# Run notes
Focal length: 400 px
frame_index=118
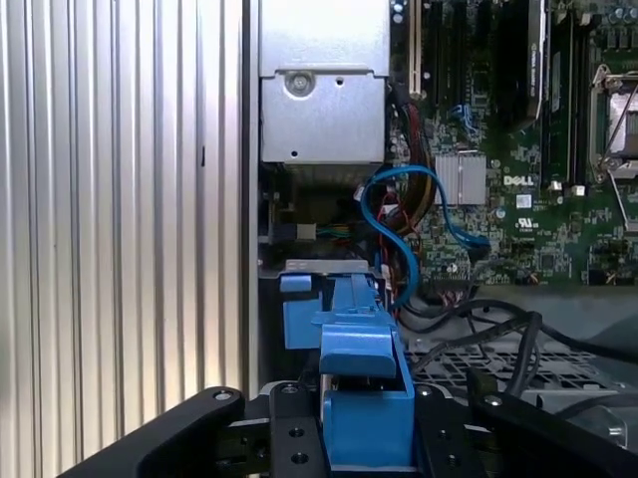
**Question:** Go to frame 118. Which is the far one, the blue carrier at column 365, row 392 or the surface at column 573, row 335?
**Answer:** the surface at column 573, row 335

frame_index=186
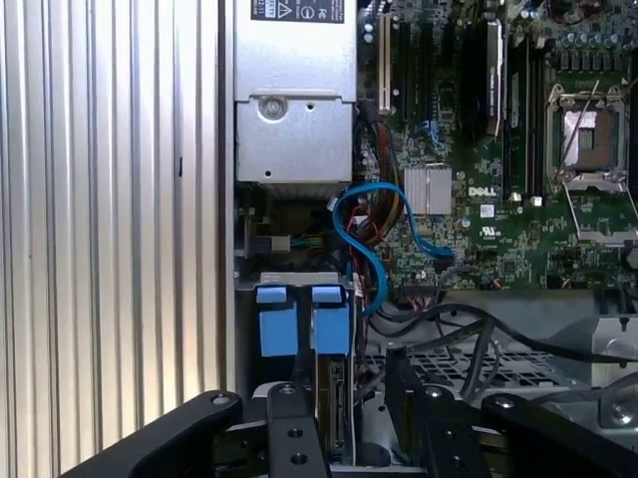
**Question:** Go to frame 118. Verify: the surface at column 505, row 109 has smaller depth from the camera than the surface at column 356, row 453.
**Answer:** no

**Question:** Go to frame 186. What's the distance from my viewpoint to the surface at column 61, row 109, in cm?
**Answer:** about 35.7 cm

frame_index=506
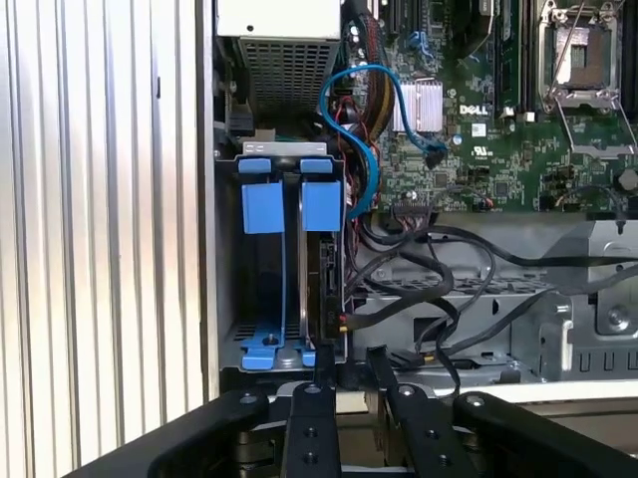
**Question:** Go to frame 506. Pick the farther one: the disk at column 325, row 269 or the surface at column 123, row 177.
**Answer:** the surface at column 123, row 177

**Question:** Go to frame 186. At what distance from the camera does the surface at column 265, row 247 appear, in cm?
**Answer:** about 24.1 cm

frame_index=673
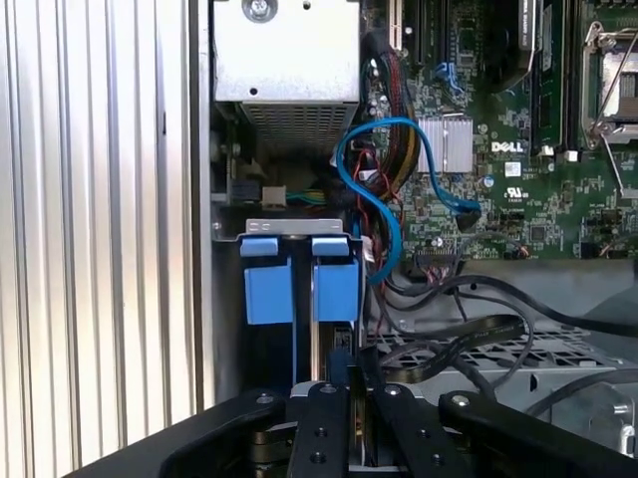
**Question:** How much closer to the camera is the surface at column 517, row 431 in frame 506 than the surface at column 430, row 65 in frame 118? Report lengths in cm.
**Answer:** 24.1 cm

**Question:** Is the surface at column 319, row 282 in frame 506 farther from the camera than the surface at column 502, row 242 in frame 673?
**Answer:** no

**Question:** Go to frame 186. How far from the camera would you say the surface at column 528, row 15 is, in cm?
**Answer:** about 35.4 cm

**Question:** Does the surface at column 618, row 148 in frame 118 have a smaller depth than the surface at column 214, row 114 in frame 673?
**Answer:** no

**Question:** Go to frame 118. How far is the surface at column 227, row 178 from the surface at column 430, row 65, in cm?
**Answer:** about 20.3 cm

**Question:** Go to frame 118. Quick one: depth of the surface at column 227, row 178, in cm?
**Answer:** about 36.2 cm

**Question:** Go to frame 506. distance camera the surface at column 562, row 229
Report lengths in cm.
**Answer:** about 38.1 cm

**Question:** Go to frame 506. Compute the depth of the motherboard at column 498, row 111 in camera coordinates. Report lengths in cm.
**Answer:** about 35.0 cm

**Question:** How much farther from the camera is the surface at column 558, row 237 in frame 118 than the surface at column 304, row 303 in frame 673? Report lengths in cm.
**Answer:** 15.2 cm

